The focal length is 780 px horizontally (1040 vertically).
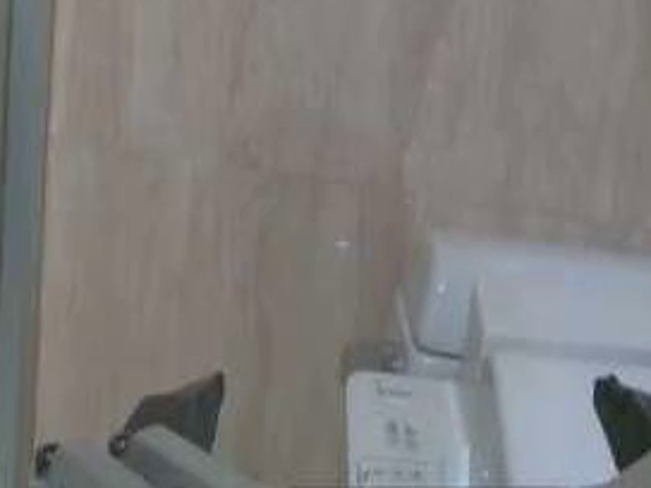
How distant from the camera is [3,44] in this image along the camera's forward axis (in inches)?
27.91

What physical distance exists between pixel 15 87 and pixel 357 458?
41.2cm

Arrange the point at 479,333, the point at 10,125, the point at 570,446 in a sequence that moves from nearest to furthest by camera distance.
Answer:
the point at 570,446
the point at 479,333
the point at 10,125

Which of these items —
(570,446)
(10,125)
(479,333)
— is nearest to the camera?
(570,446)

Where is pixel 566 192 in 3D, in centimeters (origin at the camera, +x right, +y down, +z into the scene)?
(25.7, -4.2, 81.2)

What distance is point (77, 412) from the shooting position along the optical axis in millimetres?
820

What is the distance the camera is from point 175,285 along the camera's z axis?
2.663 feet

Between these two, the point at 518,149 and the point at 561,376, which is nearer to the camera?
the point at 561,376

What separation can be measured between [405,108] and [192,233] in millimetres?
238

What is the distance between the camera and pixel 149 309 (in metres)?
0.813

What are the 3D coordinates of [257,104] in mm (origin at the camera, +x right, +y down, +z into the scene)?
(-69, -108, 789)

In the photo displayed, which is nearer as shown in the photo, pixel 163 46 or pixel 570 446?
pixel 570 446

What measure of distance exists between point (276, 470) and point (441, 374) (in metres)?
0.260

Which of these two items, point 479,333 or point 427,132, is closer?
point 479,333

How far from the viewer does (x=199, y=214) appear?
31.64 inches

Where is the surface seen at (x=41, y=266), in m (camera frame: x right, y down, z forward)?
(-0.284, 0.015, 0.804)

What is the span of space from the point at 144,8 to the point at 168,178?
0.425 ft

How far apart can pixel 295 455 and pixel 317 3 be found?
358mm

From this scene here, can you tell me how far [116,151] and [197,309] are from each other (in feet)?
0.477

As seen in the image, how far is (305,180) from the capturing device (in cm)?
80.2

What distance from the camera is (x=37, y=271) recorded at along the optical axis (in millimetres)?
792

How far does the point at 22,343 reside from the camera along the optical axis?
30.23 inches

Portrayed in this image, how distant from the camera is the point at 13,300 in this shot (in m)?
0.753
